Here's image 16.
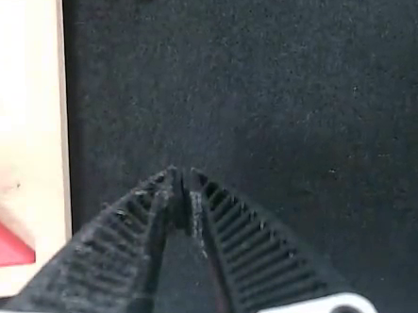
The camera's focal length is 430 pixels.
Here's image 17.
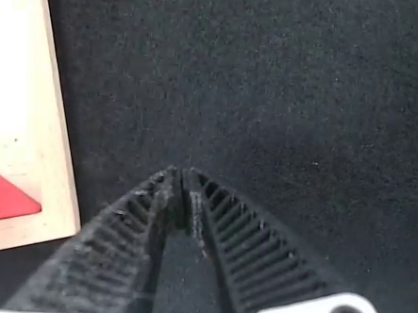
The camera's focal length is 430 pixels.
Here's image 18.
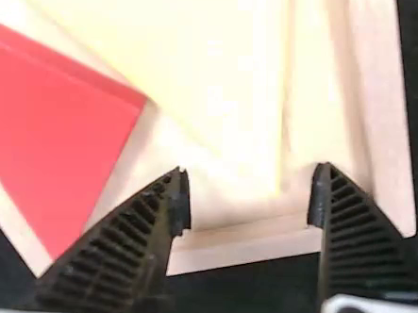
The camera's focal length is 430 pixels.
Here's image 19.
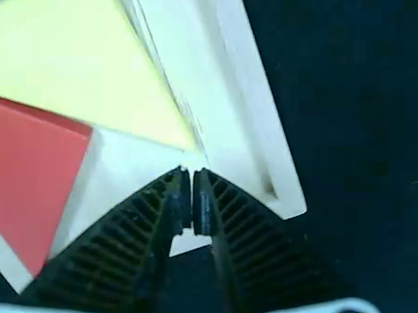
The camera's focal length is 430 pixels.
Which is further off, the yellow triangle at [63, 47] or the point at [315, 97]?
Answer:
the point at [315, 97]
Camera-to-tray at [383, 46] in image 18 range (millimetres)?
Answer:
roughly 106 millimetres
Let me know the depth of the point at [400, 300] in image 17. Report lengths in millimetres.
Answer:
roughly 170 millimetres
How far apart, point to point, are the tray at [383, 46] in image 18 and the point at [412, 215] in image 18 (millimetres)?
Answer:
roughly 57 millimetres
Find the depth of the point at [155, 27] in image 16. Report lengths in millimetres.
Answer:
roughly 166 millimetres
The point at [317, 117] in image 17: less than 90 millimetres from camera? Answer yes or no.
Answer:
no
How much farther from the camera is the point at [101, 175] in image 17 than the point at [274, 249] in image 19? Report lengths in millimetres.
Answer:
64 millimetres
